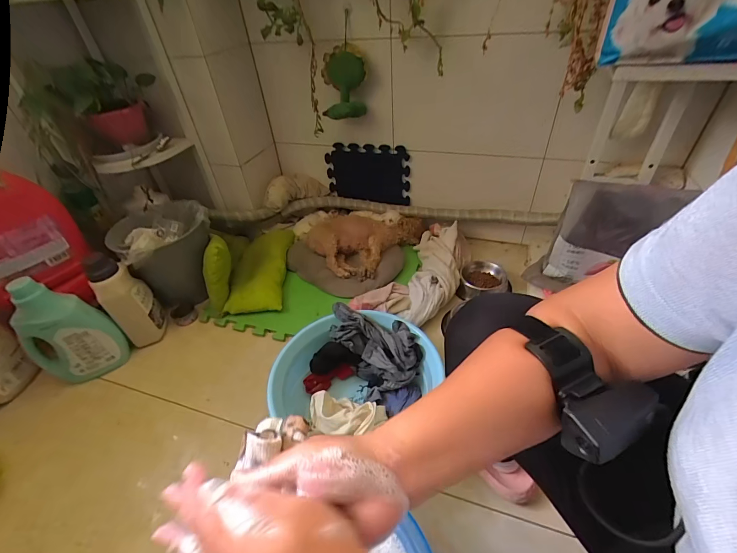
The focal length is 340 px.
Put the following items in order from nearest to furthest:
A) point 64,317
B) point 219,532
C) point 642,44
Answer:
1. point 219,532
2. point 642,44
3. point 64,317

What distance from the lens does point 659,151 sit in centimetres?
84.4

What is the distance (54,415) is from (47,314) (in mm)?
246

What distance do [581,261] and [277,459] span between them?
926 mm

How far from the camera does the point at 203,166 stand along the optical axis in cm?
112.0

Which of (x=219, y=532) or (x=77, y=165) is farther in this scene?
(x=77, y=165)

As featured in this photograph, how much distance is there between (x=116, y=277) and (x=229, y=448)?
49.7cm

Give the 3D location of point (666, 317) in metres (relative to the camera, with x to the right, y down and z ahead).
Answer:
(0.188, 0.026, 0.217)

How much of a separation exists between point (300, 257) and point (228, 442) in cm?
59.8

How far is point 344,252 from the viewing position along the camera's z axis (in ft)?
3.829

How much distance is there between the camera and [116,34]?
953 millimetres

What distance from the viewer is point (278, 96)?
3.731 ft

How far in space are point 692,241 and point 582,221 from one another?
73.7 cm

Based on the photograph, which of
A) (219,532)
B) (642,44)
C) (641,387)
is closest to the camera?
(219,532)

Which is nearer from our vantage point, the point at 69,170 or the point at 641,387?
the point at 641,387

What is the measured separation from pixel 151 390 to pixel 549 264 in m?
1.110

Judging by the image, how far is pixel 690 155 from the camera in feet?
2.851

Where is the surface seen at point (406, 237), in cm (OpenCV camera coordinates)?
(13.2, -13.6, 120.4)

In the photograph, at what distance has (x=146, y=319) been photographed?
36.24 inches

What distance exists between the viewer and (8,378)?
84.6cm

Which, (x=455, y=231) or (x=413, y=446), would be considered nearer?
(x=413, y=446)

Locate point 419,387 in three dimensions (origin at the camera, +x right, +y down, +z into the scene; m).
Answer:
(0.114, 0.245, 0.761)

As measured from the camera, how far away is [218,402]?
81.7 cm
